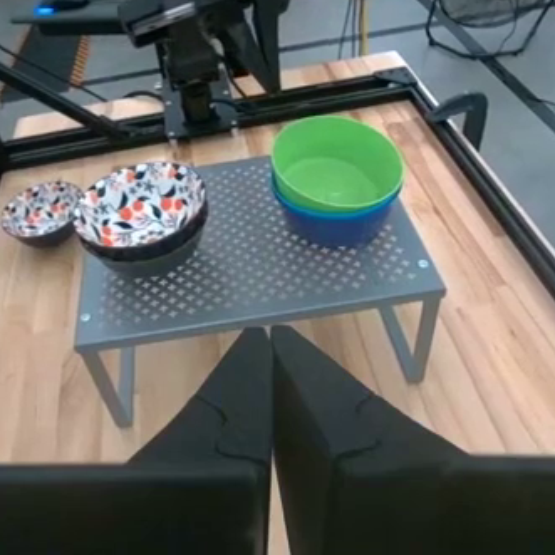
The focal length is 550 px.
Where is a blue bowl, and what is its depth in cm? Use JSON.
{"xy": [346, 228], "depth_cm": 47.1}
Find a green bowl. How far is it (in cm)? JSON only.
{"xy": [339, 166], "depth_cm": 52.5}
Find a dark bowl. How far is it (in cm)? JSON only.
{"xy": [37, 213], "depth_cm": 79.4}
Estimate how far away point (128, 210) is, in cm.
47.7
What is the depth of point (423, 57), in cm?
271.3
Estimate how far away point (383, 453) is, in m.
0.060
